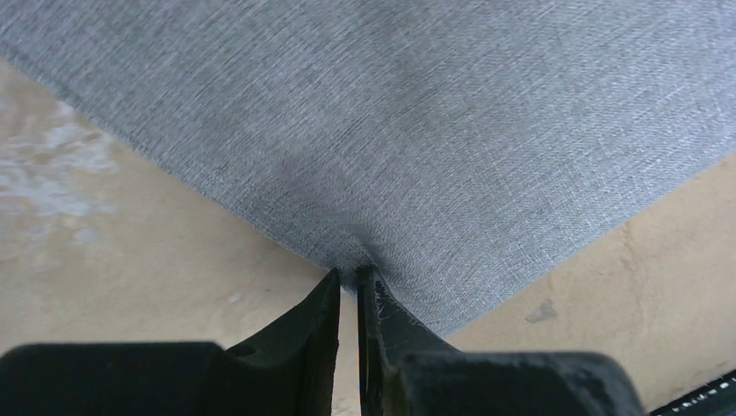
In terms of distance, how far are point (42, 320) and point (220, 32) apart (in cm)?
12.1

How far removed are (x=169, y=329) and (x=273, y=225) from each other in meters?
0.06

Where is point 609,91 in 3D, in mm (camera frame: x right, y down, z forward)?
(84, -40, 129)

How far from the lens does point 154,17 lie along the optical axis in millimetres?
95

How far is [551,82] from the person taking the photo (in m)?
0.12

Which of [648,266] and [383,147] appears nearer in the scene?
[383,147]

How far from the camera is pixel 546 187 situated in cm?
14.3

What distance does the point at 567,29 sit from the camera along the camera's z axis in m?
0.12

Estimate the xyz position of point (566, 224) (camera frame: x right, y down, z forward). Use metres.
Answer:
(0.081, 0.007, 0.152)

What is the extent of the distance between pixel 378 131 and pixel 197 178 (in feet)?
0.19

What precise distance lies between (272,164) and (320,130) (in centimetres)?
1.9

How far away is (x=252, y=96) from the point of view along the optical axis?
0.356 feet

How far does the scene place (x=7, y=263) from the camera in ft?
0.40

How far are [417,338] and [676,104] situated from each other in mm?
133

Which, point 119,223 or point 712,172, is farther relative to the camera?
point 712,172

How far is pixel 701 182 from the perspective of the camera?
0.538 feet

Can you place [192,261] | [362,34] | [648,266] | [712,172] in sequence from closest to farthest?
[362,34] → [192,261] → [712,172] → [648,266]

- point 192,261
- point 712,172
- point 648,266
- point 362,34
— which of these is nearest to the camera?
point 362,34

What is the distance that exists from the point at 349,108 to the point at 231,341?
109 millimetres

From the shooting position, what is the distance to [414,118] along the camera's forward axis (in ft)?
0.40

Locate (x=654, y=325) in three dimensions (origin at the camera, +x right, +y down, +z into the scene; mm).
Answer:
(170, 69, 217)

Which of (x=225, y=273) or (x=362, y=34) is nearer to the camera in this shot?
(x=362, y=34)

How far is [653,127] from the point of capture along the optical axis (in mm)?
138
